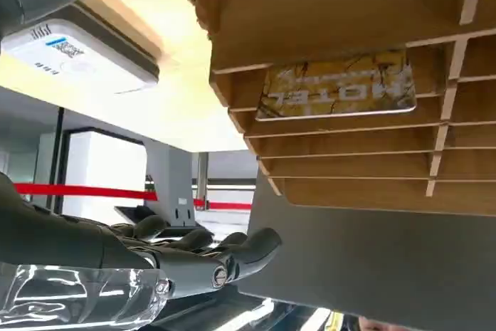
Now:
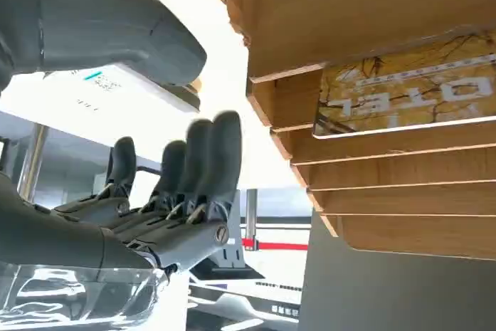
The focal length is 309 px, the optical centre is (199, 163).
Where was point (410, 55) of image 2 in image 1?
[326, 62]
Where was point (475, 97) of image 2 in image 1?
[356, 98]
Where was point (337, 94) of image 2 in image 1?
[275, 88]
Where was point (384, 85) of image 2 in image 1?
[306, 85]
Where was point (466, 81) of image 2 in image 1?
[354, 87]
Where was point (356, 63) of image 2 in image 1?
[292, 65]
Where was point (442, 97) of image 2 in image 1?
[338, 97]
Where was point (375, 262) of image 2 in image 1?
[305, 215]
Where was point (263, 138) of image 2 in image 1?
[217, 106]
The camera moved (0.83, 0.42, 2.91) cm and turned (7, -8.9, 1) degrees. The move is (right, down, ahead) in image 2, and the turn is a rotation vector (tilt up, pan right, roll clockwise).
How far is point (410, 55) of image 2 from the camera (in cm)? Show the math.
Match in image 1: (326, 62)
Lens distortion: small
With the camera's turn undone = (326, 62) rotated by (-7, 8.9, -1) degrees = (379, 94)
Disparity in y = 94 - 55 = 39 px
Pixels from centre = 94 - 163 = -69 px
Depth = (focal length * move down - pixels from centre * move ahead) / disparity = (309 * 0.42 - (-69) * 2.91) / 39 = (129.78 - (-200.79)) / 39 = 330.57 / 39 = 8.5 cm
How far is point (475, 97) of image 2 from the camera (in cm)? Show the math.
Match in image 1: (356, 98)
Lens distortion: small
With the camera's turn undone = (356, 98) rotated by (-7, 8.9, -1) degrees = (417, 129)
Disparity in x = 417 - 475 = -58 px
Pixels from centre = 417 - 199 = 218 px
Depth = (focal length * move right - pixels from centre * move ahead) / disparity = (309 * 0.83 - 218 * 2.91) / (-58) = (256.47 - 634.38) / (-58) = -377.91 / (-58) = 6.5 cm
